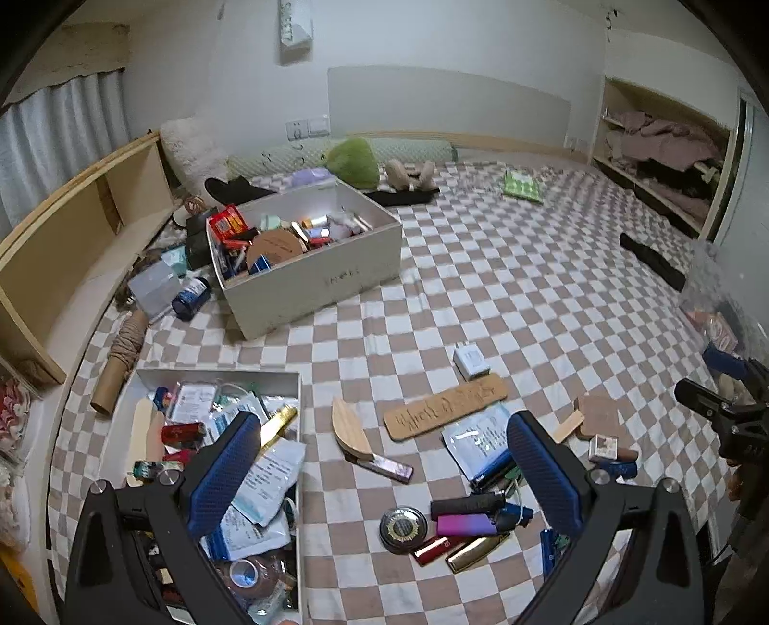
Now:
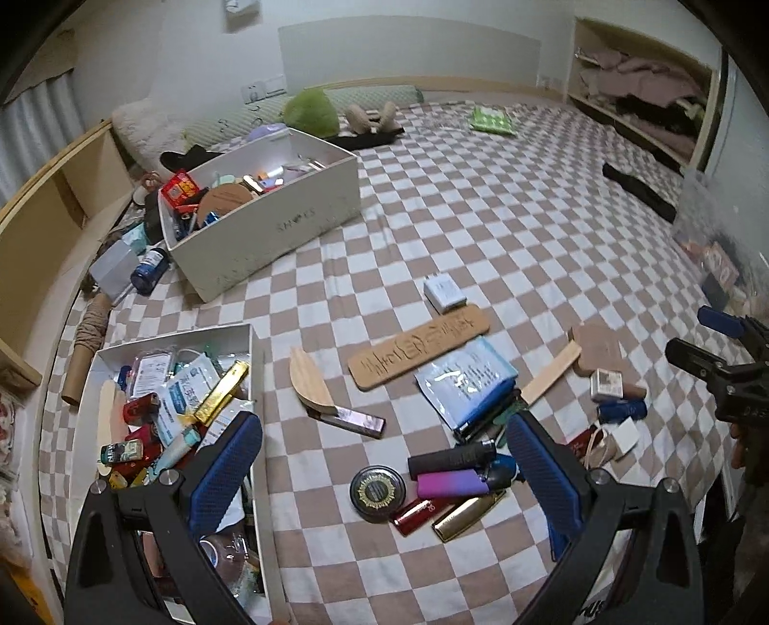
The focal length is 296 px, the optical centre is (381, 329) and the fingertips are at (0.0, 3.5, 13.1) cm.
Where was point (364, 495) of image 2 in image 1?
[392, 530]
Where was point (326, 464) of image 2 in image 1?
[359, 502]
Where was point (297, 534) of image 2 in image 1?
[328, 560]
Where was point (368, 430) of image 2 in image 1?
[399, 476]
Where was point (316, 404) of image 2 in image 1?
[356, 450]
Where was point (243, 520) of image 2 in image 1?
[285, 546]
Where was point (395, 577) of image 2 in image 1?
[410, 600]
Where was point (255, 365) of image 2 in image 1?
[301, 410]
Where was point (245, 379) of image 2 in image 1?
[291, 422]
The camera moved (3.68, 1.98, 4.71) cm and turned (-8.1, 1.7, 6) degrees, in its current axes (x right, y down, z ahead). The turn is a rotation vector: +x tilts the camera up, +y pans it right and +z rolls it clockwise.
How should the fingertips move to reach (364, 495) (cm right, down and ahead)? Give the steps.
In image 1: (392, 530)
Lens distortion: too large to triangulate
Depth ≈ 22.4 cm
Right of the camera ≈ -1.5 cm
Down from the camera ≈ 14.2 cm
Offset = (right, down, depth) - fingertips = (-1.5, 14.2, 22.4) - (0.0, 3.5, 13.1) = (-1.5, 10.7, 9.3) cm
Between the fingers? no
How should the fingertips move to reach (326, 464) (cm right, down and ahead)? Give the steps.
In image 1: (359, 502)
Lens distortion: too large to triangulate
Depth ≈ 25.7 cm
Right of the camera ≈ -5.2 cm
Down from the camera ≈ 12.8 cm
Offset = (right, down, depth) - fingertips = (-5.2, 12.8, 25.7) - (0.0, 3.5, 13.1) = (-5.2, 9.3, 12.6) cm
Between the fingers? no
